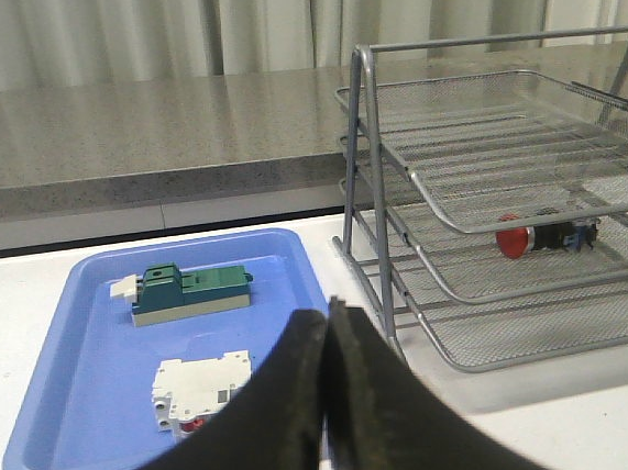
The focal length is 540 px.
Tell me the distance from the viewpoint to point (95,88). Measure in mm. approx. 1119mm
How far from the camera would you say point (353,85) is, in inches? approx. 20.1in
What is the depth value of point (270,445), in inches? approx. 2.8in
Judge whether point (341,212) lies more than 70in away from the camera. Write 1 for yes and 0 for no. 0
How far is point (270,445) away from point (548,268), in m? approx. 0.563m
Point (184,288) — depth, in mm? approx. 564mm
